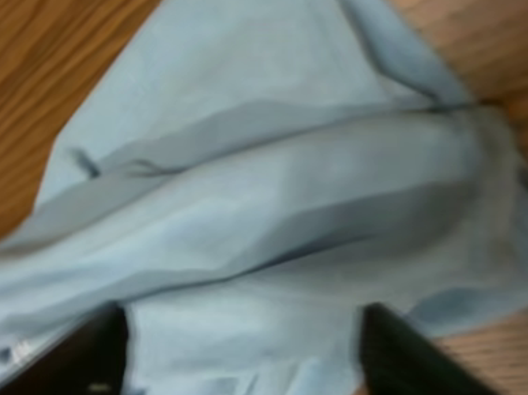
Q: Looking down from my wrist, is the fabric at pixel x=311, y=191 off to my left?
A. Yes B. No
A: B
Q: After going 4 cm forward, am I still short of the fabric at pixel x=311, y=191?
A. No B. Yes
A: B
